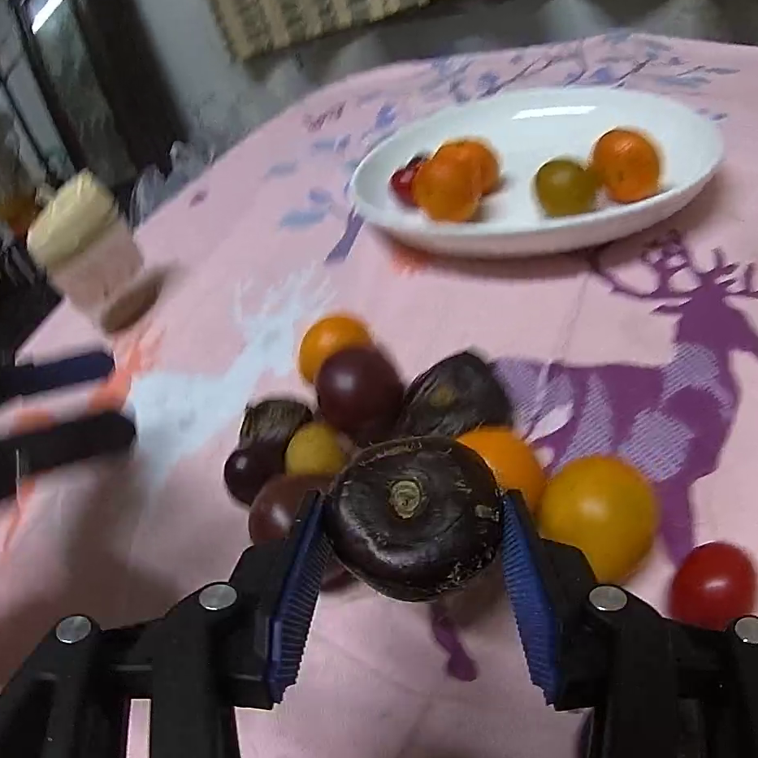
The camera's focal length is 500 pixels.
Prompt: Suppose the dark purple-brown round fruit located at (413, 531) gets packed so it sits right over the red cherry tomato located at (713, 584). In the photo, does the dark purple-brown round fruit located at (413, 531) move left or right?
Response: Right

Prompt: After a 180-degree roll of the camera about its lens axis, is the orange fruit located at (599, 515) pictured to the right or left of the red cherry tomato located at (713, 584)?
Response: Right

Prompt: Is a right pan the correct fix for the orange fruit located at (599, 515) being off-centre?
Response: Yes

